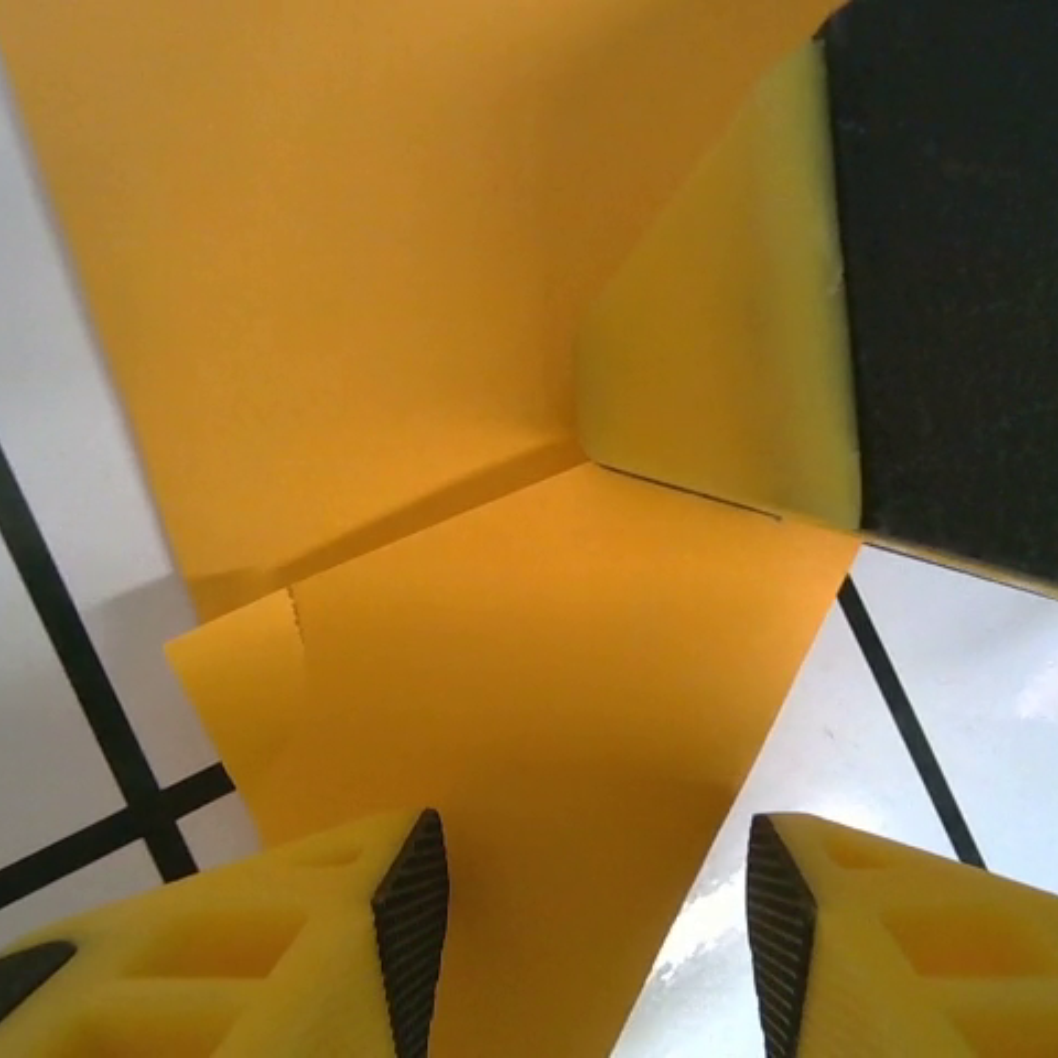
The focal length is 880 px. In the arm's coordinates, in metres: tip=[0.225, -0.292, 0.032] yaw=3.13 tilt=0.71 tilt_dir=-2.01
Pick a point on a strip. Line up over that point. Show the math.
Strip: pixel (849, 600)
Going straight down, the gripper lands at: (542, 824)
Gap right in the image ≈ 0.051 m
Gap up in the image ≈ 0.032 m
Image right, in the arm's axes = (cos(yaw), sin(yaw)) = (cos(3.13), sin(3.13)) = (-1.000, 0.012)
Image up, in the arm's axes = (-sin(yaw), cos(yaw)) = (-0.012, -1.000)
Move = gap right × image right + gap up × image up = 0.051 × (-1.000, 0.012) + 0.032 × (-0.012, -1.000) = (-0.051, -0.031) m
New position = tip + move = (0.225, -0.292) + (-0.051, -0.031) = (0.174, -0.323) m
Length of the move = √((-0.051)² + (-0.031)²) = 0.060 m
Lined up to begin with (within 0.02 m)? 0.060 ≥ 0.02, so no
